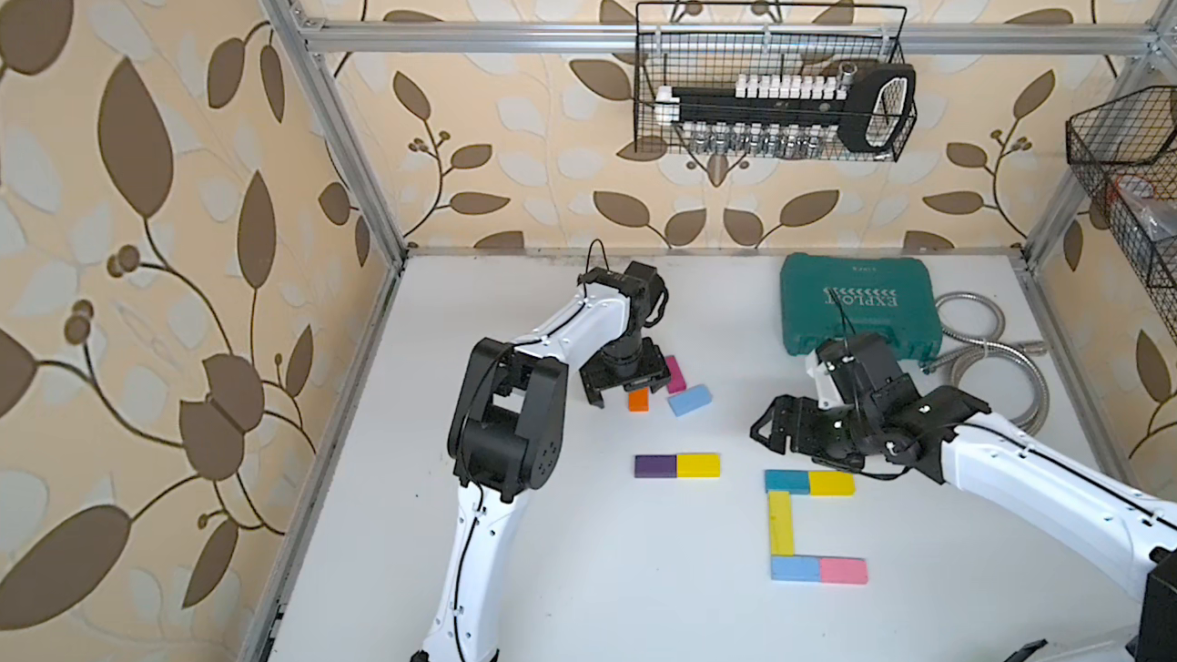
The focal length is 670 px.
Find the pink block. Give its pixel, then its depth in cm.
(835, 570), 85.2 cm
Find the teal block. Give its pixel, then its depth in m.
(774, 482), 0.942 m
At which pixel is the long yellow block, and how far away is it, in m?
(782, 503), 0.919 m
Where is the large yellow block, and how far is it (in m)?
(701, 464), 0.950 m
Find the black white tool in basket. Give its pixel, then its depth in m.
(871, 106), 0.854 m
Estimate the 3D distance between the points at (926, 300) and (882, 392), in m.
0.499
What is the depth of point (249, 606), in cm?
87.9
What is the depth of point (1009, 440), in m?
0.557
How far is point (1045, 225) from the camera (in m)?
1.193
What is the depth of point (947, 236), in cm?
124.8
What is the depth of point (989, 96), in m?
1.031
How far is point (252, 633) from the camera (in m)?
0.866
